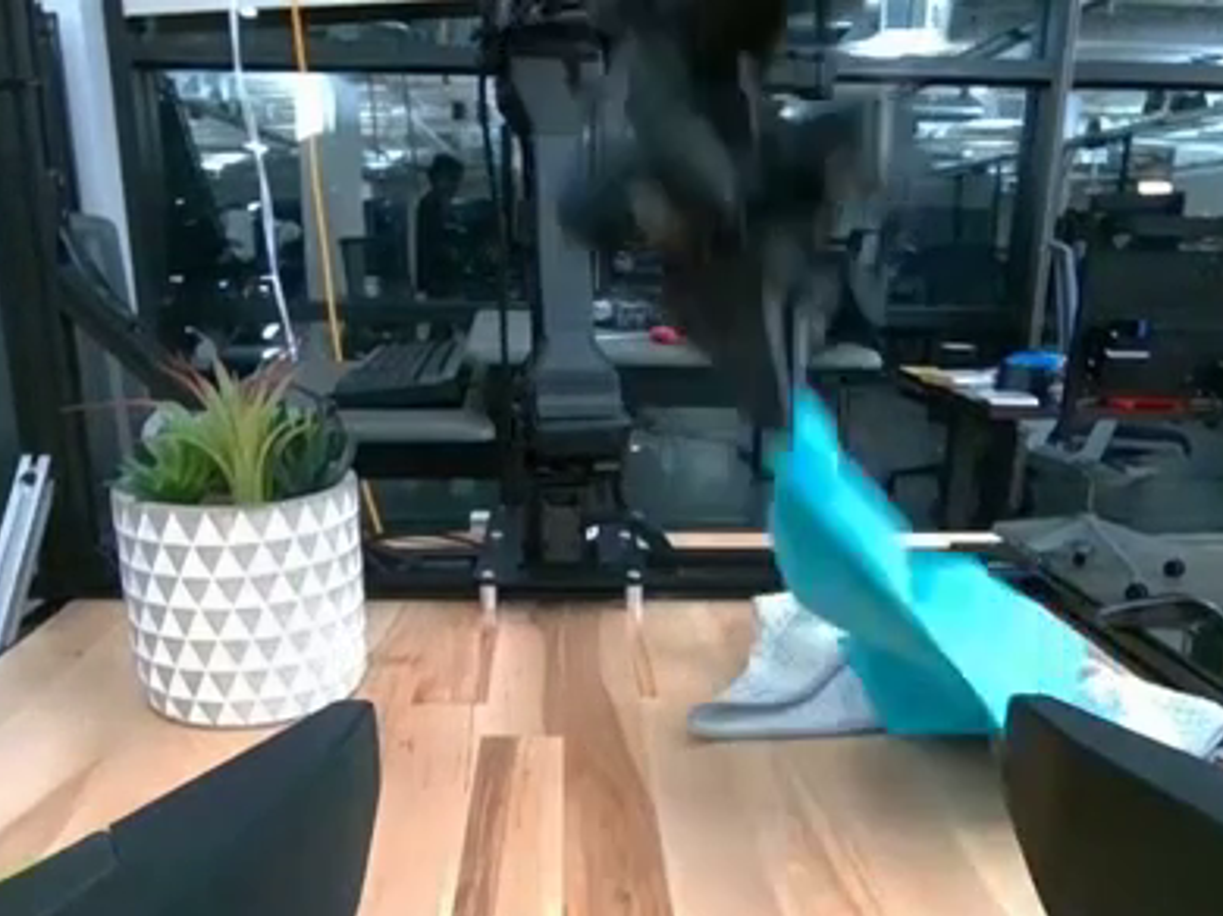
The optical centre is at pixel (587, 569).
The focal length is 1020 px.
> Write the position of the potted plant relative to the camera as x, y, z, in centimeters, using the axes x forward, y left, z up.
(51.7, 18.7, 3.7)
